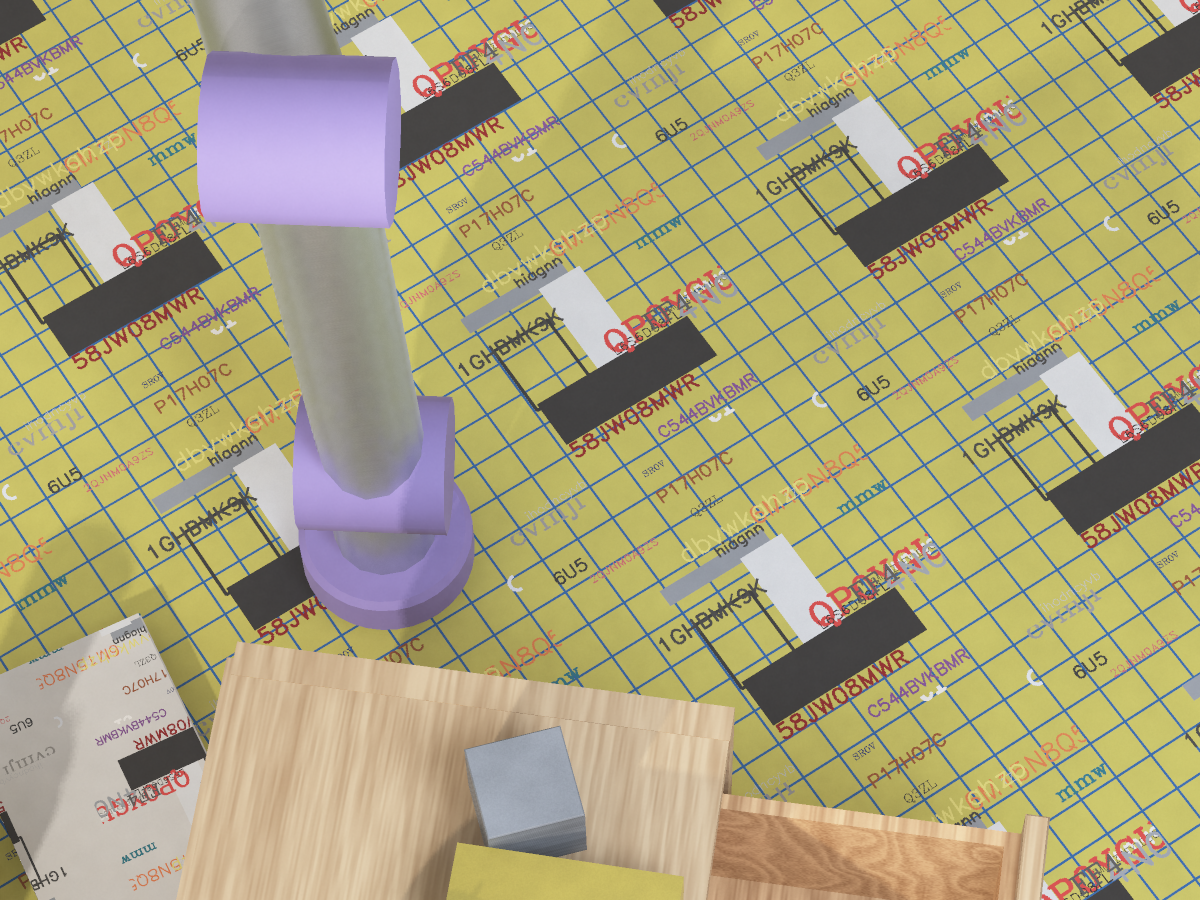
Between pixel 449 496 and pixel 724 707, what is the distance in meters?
0.329

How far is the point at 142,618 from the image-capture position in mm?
2262

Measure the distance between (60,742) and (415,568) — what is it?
0.743 ft

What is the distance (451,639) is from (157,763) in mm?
187

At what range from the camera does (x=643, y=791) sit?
190.0cm

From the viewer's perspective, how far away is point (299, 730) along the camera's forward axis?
6.291 feet

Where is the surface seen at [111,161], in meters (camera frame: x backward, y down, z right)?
(-2.420, -0.180, -0.304)

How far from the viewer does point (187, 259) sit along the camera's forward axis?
238.8 cm

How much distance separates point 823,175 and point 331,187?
0.720 m

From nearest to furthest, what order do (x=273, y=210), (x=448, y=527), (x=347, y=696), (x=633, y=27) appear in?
(x=273, y=210)
(x=347, y=696)
(x=448, y=527)
(x=633, y=27)

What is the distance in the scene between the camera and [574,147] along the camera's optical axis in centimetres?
241.9

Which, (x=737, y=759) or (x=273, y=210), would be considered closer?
(x=273, y=210)

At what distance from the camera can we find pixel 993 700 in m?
2.250

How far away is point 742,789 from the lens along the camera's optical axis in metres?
2.228

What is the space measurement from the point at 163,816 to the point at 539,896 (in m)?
0.429

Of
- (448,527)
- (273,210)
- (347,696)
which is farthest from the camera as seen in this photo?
(448,527)

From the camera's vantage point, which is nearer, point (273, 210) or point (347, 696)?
point (273, 210)

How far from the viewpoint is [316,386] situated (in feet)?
6.557

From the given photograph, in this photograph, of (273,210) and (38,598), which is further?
(38,598)

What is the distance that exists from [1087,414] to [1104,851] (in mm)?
278

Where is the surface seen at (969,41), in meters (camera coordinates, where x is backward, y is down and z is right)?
(-2.449, -0.257, 0.233)

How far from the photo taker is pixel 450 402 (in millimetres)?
2176

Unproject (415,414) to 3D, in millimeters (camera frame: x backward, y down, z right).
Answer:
(-2100, -19, -100)
